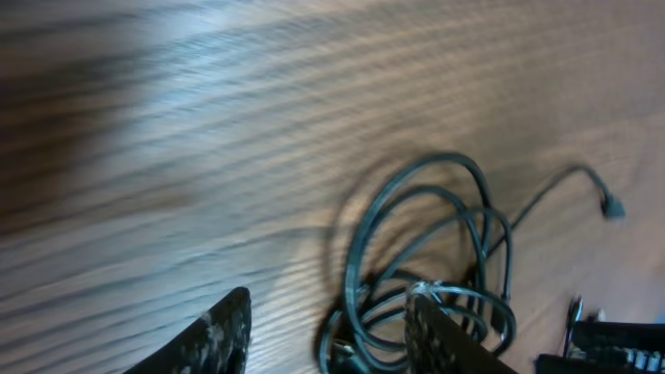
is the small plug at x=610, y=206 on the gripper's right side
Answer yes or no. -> yes
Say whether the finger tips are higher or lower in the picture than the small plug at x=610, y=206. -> lower
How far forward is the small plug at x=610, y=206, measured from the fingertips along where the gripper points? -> 21.7 cm
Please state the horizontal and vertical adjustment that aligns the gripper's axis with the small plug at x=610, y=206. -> 27.2 cm right, 8.9 cm down
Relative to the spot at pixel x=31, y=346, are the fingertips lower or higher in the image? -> higher
